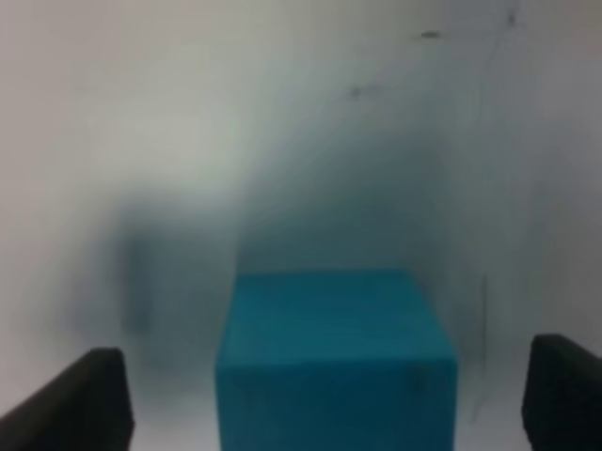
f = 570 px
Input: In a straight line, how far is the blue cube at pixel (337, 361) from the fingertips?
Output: 27 millimeters
